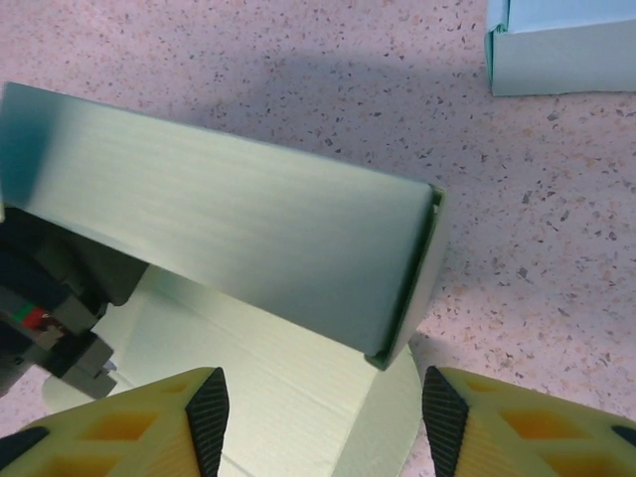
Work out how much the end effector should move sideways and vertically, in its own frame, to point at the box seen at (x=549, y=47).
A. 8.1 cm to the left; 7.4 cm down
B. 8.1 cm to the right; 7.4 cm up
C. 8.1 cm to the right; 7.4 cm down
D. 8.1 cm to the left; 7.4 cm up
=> B
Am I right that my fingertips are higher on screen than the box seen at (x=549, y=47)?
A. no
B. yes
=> A
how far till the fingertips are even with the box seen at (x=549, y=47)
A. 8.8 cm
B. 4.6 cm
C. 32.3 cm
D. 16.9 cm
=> A
